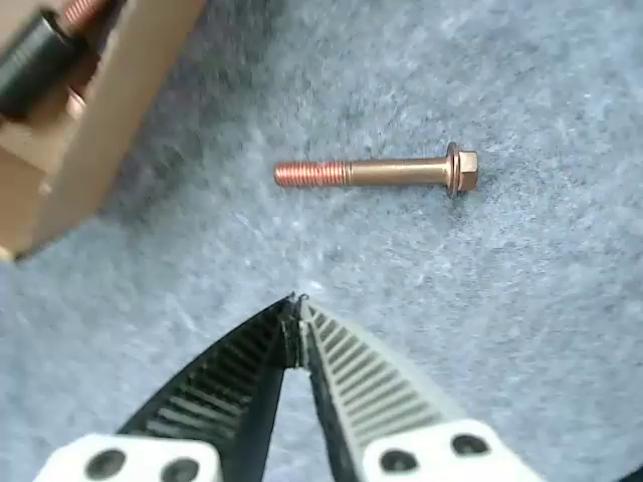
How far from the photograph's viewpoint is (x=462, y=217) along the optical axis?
0.182 meters

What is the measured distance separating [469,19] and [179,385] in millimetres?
145

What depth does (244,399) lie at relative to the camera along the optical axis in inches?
3.64

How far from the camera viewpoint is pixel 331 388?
0.096 m

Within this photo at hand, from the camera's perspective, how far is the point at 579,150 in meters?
0.170

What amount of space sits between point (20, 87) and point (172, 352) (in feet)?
0.413

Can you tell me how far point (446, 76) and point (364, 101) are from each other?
0.099 feet

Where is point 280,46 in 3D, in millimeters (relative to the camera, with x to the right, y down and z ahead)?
(-14, -69, 161)

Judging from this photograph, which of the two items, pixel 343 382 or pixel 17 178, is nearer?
pixel 343 382

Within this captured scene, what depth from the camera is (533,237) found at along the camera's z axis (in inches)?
7.24

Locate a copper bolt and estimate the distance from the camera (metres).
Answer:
(378, 172), 0.171 metres

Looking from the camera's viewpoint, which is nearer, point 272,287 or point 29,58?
point 29,58

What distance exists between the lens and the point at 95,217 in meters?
0.191

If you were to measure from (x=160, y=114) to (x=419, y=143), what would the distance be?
0.325 feet

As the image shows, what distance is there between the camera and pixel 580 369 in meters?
0.206

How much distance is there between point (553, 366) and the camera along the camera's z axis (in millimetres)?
207

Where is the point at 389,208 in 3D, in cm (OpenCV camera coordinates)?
(2.8, -1.3, 18.2)

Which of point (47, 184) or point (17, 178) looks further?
point (17, 178)
